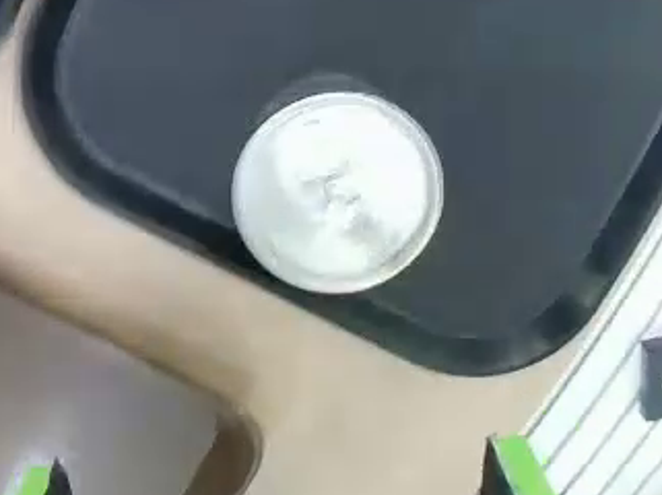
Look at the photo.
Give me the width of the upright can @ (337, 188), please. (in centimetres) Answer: 5.2
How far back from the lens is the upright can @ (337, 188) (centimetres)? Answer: 18.3
